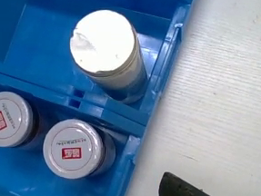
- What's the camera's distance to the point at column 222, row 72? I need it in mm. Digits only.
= 449
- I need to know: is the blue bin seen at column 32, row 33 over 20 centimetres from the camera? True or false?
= True
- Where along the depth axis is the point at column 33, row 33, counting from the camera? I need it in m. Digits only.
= 0.489
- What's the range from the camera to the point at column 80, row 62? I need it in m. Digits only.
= 0.309
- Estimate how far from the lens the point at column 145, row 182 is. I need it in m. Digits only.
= 0.435
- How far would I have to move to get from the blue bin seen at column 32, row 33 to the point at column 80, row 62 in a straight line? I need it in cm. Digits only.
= 21.1
